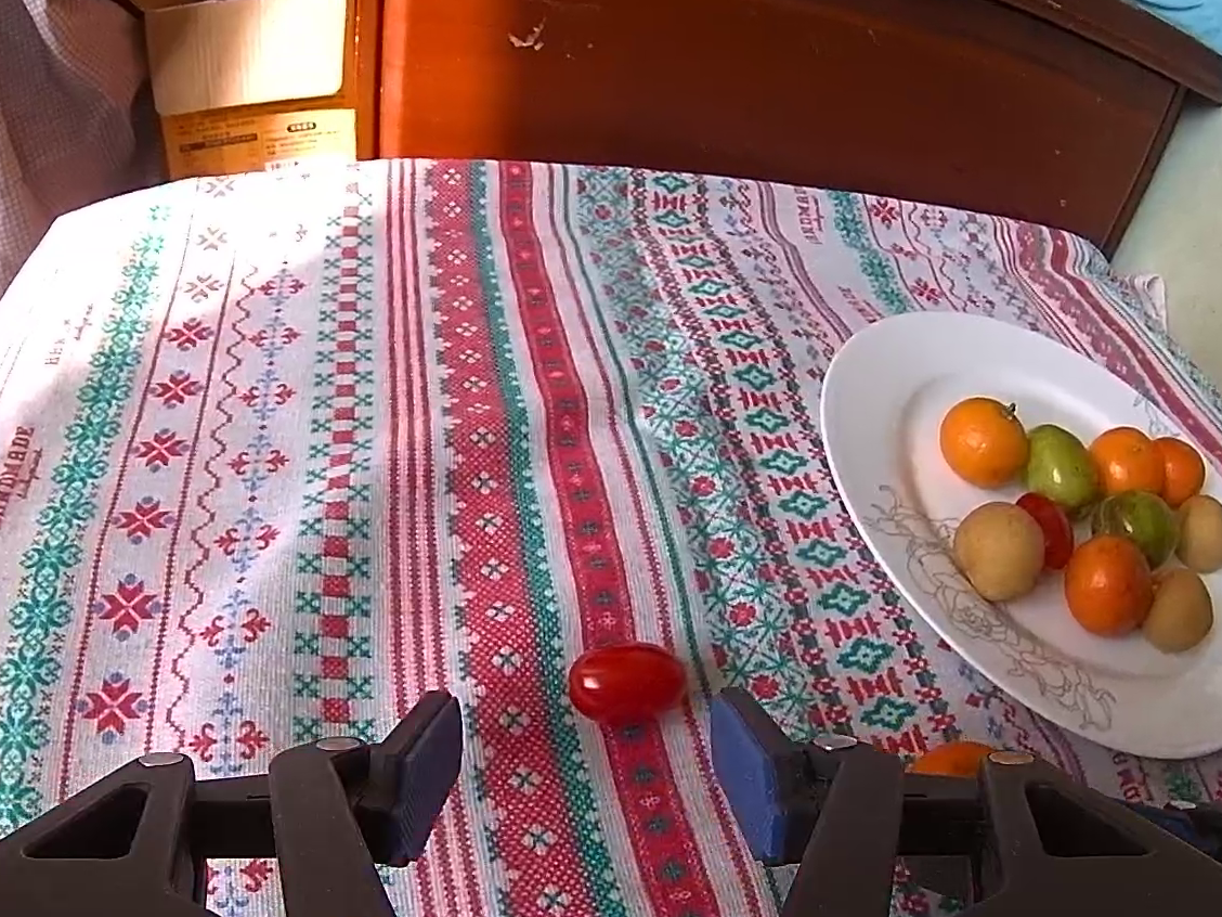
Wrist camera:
> To drag a cursor across this photo from the yellowish fruit at 1000,544 to the red cherry tomato at 633,682, which way would you move the mouse, left or right?
Left.
> Which side border of the image, right or left, has less space between it and the orange fruit at 982,442?
Right.
> Moving the yellowish fruit at 1000,544 only sideways to close the gap with the red cherry tomato at 633,682, does it go right or left?
Left.
> In photo terms, if a rope tied to the white plate at 1132,696 is pulled rightwards, does the white plate at 1132,696 move away from the centre or toward the centre?
Away from the centre.
> To get the orange fruit at 982,442 more centred, should the arm rotate the camera a bit right?
Yes.
